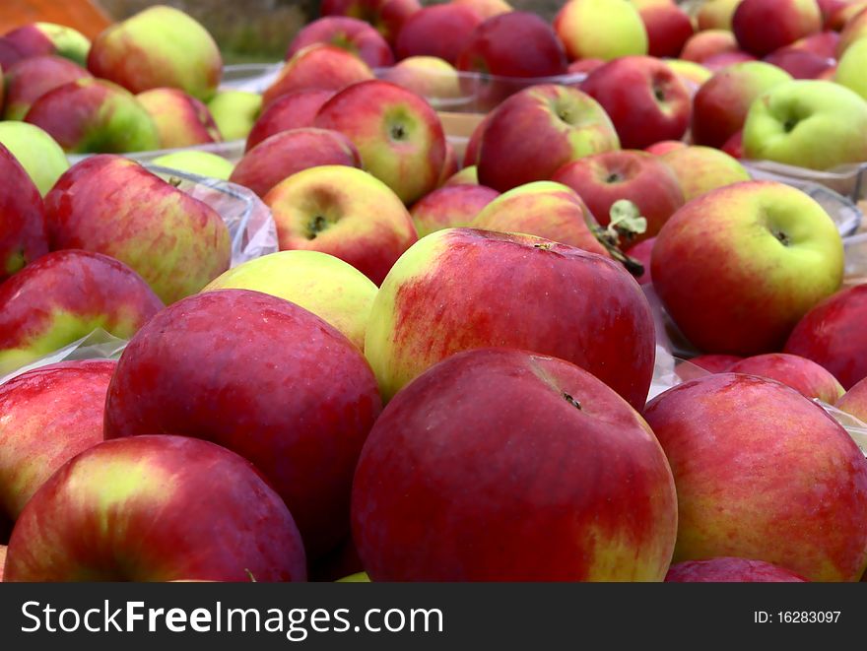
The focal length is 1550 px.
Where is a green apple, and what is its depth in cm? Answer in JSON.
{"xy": [235, 112], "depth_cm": 164.9}
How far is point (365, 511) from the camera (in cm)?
71.6
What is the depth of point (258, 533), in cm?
70.0
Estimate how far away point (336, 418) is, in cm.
75.2
